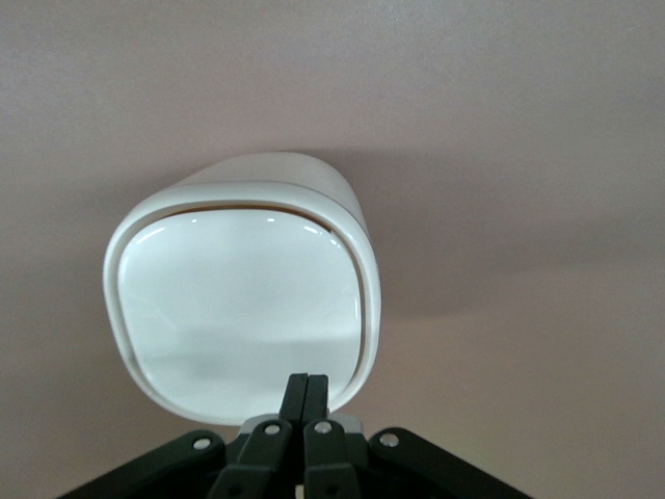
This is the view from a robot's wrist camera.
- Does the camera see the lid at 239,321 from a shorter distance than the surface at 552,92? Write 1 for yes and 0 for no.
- 1
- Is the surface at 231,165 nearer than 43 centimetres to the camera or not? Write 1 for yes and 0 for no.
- 1
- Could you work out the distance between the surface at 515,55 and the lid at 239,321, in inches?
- 10 inches
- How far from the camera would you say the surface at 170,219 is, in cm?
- 17 centimetres
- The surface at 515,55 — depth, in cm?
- 27 centimetres
